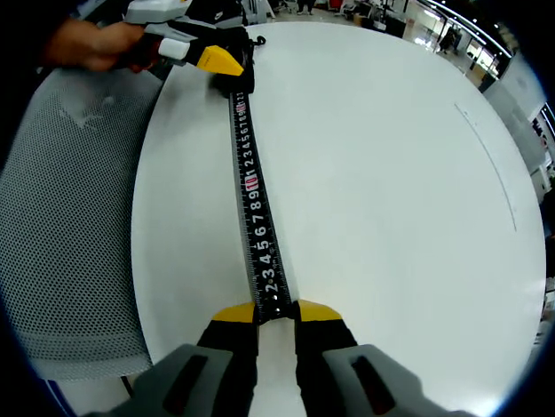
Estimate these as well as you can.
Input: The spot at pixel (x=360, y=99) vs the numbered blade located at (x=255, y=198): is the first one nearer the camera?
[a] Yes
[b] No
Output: [b] No
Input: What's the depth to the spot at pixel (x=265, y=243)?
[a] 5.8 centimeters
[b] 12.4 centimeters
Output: [b] 12.4 centimeters
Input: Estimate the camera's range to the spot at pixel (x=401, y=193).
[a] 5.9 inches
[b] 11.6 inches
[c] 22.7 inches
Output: [a] 5.9 inches
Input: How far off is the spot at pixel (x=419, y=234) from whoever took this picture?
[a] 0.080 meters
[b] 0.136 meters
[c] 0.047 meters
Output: [b] 0.136 meters
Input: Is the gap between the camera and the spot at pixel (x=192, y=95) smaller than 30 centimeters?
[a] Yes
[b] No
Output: [a] Yes
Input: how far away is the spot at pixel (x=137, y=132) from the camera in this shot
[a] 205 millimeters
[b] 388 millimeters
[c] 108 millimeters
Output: [a] 205 millimeters
